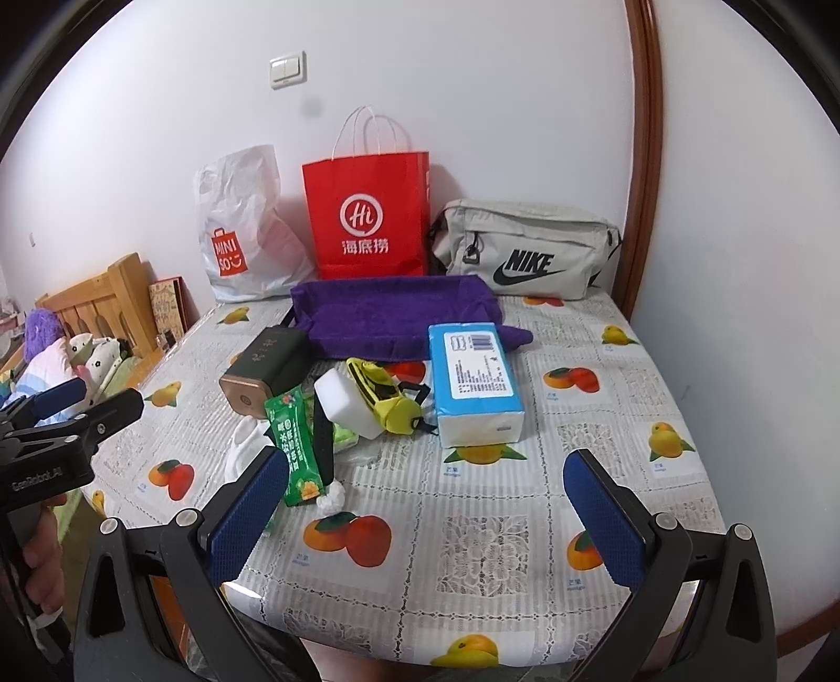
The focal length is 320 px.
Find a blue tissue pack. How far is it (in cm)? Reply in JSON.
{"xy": [476, 398], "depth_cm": 32.0}
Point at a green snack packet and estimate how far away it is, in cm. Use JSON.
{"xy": [287, 411], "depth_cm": 32.6}
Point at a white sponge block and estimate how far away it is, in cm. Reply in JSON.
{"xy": [345, 408], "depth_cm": 29.1}
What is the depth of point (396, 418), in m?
0.329
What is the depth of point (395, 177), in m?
0.517
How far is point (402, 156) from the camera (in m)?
0.494
